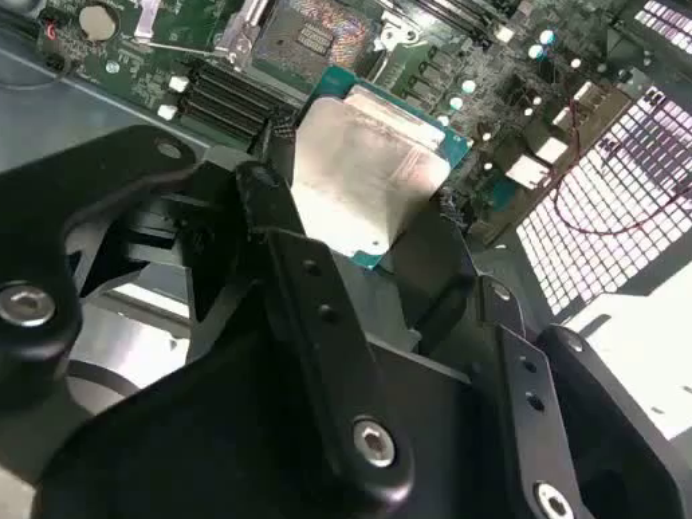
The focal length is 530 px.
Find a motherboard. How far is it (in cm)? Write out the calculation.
Position in the image: (207, 4)
Endpoints: (44, 53), (606, 53)
Size in the image = 606 - 44 = 562 px
Real size ~ 32.9 cm
Depth = focal length * real size / size in the image = 530 * 32.9 / 562 = 31.0 cm
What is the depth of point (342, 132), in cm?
14.1
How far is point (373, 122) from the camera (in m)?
0.142
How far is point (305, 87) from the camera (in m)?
0.321
